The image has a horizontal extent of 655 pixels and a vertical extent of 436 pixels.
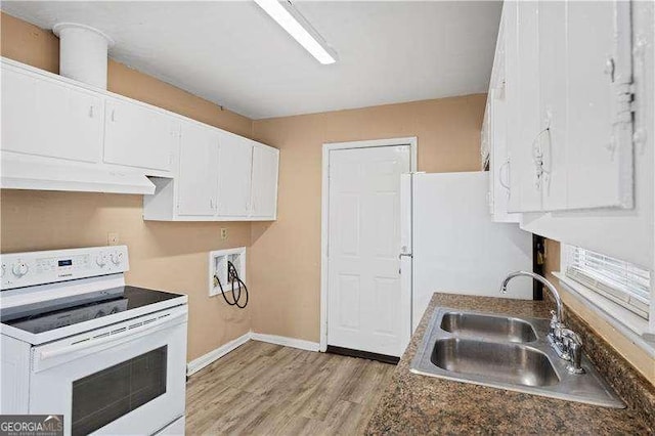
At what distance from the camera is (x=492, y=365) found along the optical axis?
4.87 ft

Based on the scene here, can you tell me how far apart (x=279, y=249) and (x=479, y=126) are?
2.36 metres

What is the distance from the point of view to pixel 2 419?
4.78 feet

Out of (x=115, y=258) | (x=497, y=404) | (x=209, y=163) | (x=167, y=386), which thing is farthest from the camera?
(x=209, y=163)

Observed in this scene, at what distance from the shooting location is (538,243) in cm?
233

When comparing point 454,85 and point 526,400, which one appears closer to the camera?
point 526,400

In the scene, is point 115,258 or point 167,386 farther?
point 115,258

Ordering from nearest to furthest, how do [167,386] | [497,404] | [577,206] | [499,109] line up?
[577,206] < [497,404] < [499,109] < [167,386]

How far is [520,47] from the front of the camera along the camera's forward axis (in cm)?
101

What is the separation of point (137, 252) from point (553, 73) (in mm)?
2747

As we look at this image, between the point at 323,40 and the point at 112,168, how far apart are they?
1.50 m

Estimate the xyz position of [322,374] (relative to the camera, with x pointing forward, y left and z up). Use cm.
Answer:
(315, 4, -142)

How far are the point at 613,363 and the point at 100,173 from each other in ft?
8.10

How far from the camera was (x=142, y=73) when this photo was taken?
105 inches

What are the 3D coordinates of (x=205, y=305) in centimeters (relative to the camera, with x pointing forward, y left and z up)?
(328, 115, -82)

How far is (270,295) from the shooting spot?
154 inches

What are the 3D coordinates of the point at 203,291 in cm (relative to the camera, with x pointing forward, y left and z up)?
(326, 116, -69)

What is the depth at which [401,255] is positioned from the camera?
261 centimetres

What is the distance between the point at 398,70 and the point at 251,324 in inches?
120

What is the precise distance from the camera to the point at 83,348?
1.57 m

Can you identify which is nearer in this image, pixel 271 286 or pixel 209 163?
pixel 209 163

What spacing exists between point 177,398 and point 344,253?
202cm

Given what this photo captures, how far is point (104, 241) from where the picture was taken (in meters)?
2.38
